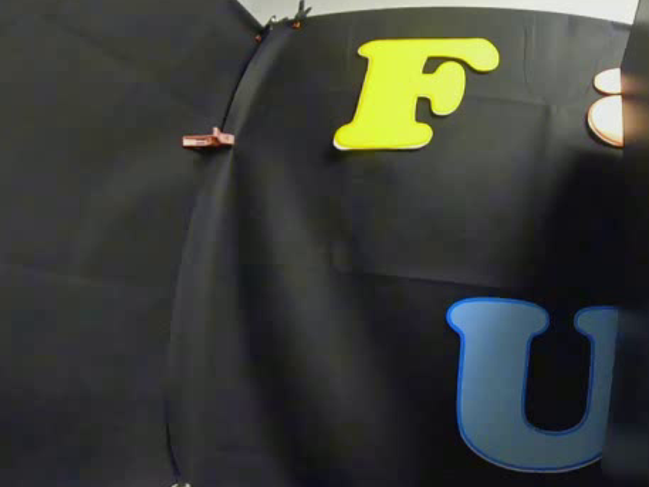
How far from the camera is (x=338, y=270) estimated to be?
0.743 meters

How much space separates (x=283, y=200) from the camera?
80.3 cm

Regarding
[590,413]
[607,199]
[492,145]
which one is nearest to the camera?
[590,413]

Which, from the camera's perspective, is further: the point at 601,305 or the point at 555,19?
the point at 555,19

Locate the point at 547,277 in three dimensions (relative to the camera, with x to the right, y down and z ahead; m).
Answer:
(0.334, 0.051, 0.624)

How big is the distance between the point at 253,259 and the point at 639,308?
60.3 cm

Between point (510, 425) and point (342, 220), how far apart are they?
462 millimetres

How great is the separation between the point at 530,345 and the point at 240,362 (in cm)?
48.1

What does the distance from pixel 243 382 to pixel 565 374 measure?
0.531m

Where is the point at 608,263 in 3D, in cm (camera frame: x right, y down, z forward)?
(42.6, 1.9, 59.4)

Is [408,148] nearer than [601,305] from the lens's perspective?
No

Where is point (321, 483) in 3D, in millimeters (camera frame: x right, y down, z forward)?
(-31, 442, 664)

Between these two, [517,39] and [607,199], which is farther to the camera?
[517,39]

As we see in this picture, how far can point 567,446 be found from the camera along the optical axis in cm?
52.9

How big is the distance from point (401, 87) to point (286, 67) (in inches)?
10.79

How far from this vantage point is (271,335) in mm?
747

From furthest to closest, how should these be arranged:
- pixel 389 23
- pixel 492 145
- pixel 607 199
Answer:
pixel 389 23
pixel 492 145
pixel 607 199

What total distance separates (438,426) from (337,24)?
964 mm

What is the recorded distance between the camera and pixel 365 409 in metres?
0.668

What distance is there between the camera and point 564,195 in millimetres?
658

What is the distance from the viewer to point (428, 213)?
0.723m

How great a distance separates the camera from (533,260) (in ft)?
2.102

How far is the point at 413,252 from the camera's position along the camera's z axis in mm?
711
